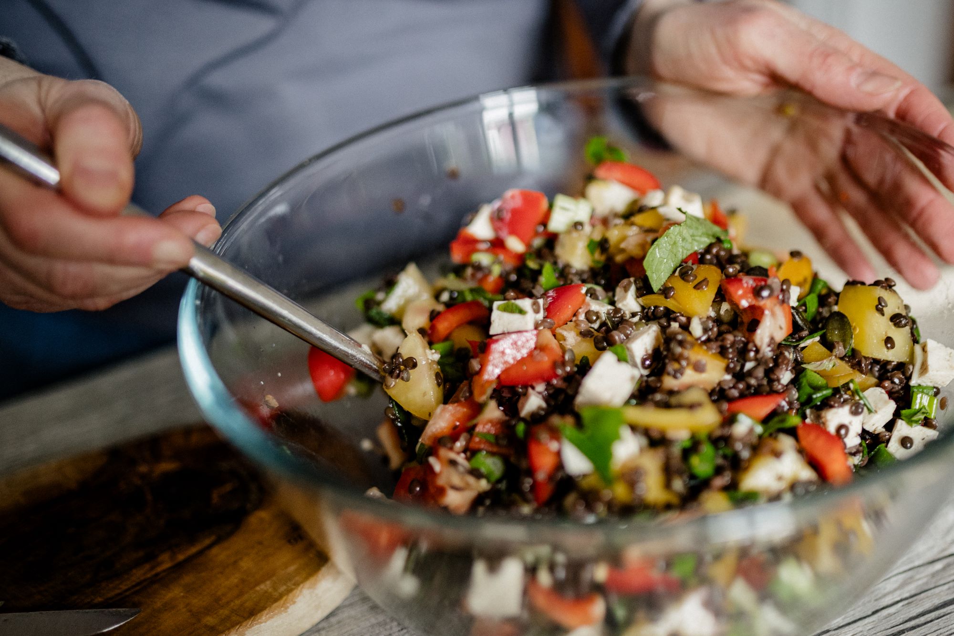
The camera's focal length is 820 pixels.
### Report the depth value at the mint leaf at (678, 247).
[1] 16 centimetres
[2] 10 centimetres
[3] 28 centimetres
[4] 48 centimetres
[3]

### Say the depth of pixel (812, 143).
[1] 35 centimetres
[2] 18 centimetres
[1]

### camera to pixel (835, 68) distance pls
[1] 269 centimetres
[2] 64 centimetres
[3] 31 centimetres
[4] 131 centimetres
[3]

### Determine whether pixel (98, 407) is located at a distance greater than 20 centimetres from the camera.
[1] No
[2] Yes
[2]

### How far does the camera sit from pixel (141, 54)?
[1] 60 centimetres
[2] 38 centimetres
[2]

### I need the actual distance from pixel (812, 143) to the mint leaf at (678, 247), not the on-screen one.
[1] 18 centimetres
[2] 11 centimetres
[2]

